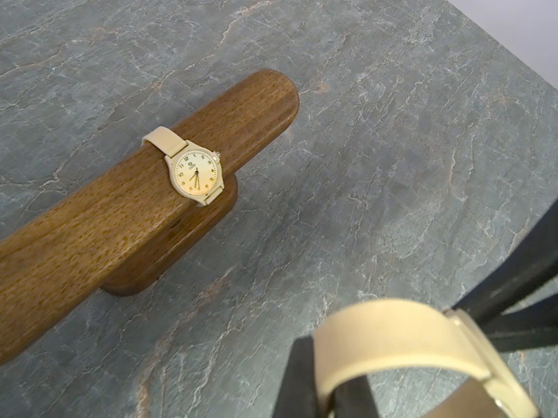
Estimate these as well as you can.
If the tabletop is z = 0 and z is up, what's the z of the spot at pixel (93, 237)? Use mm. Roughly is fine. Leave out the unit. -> 82
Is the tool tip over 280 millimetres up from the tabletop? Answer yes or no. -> no
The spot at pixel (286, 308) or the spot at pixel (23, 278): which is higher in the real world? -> spot at pixel (23, 278)
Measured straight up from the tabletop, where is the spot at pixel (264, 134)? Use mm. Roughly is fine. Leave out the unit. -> 77
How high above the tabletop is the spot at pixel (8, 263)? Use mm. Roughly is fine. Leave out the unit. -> 85
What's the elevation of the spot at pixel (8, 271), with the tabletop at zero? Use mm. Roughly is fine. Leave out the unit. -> 85
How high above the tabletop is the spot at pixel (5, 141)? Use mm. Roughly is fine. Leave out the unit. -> 0
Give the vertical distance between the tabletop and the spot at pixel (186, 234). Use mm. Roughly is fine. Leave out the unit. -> 21
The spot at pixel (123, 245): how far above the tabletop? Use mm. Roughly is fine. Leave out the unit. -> 79
